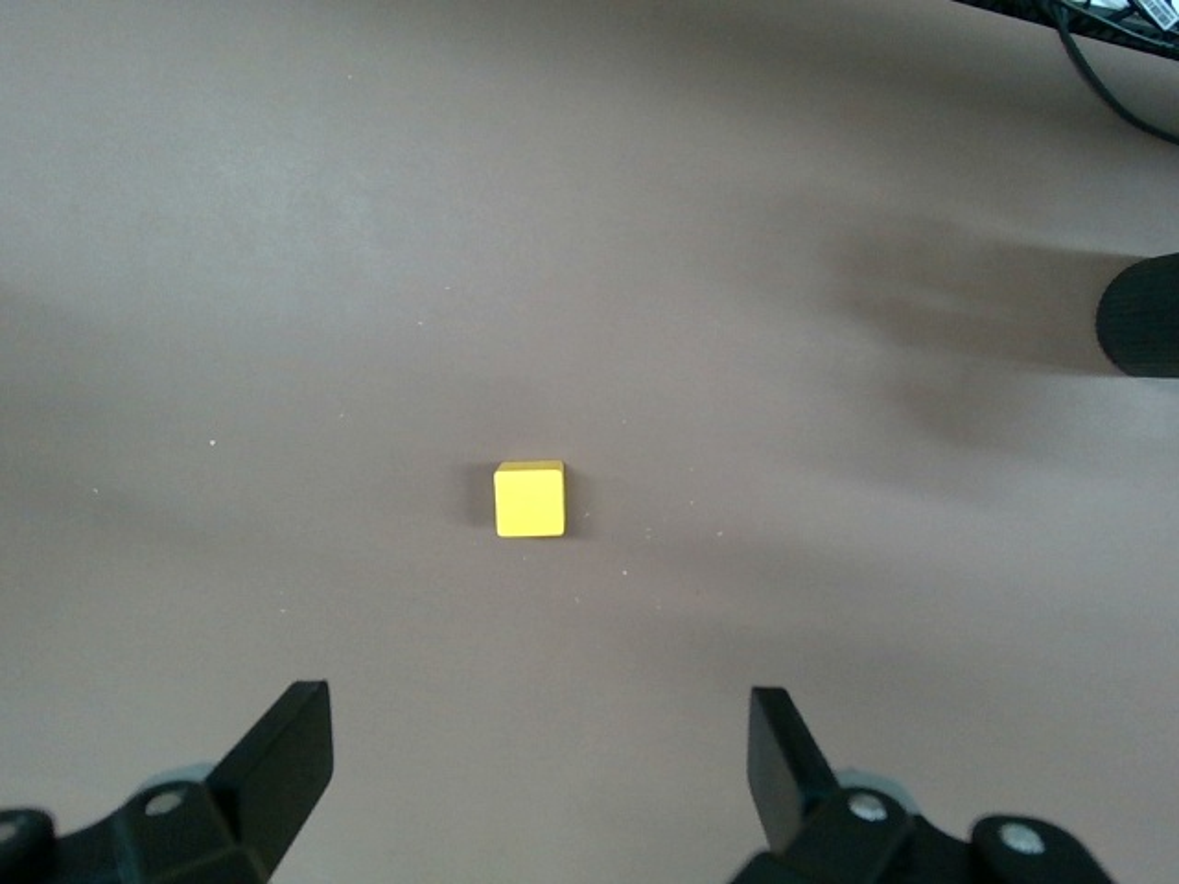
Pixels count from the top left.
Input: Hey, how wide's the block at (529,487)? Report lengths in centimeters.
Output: ~4.8 cm
